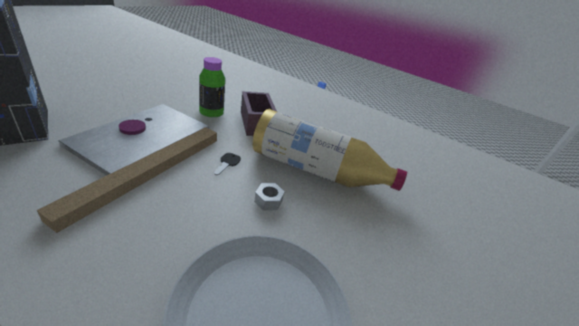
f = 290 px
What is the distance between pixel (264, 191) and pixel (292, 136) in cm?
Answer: around 9 cm
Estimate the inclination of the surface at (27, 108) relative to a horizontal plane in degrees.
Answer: around 90°
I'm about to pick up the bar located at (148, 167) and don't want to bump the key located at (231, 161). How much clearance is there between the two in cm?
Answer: around 3 cm
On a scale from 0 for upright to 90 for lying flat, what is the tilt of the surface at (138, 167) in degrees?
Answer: around 89°
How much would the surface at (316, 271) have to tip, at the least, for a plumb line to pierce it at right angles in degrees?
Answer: around 42°
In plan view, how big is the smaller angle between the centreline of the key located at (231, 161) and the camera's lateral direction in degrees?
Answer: around 69°
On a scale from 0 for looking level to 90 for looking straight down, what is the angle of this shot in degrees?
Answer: around 35°
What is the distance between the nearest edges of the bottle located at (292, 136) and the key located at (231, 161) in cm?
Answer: around 2 cm
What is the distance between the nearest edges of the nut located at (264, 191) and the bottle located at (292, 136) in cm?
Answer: around 5 cm
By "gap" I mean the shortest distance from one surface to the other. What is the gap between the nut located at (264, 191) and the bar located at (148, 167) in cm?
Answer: around 12 cm
